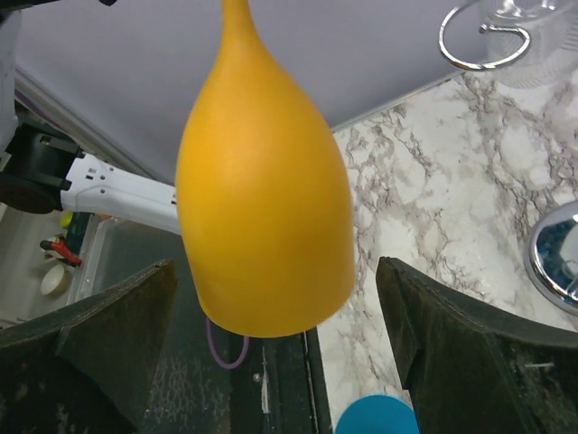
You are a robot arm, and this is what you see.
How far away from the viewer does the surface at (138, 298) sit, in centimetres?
about 11.4 cm
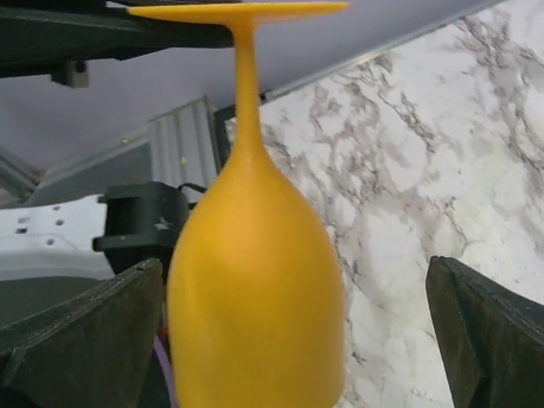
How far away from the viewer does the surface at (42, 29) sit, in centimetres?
about 16.0 cm
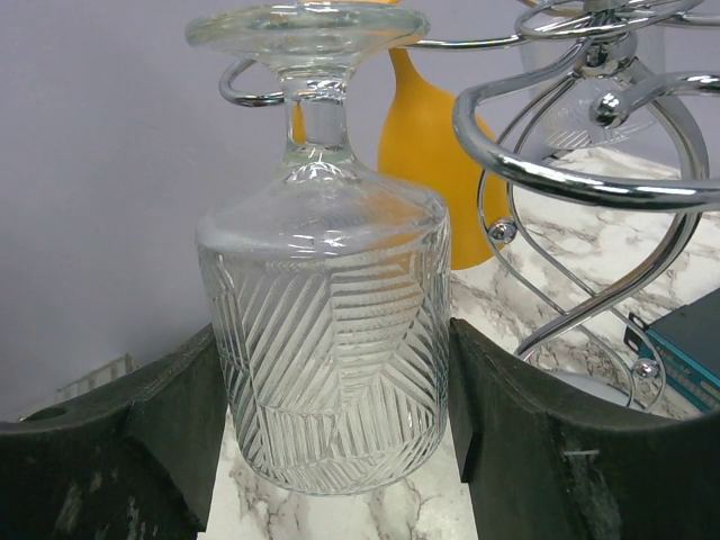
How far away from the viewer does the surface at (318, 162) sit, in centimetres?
about 10.7 cm
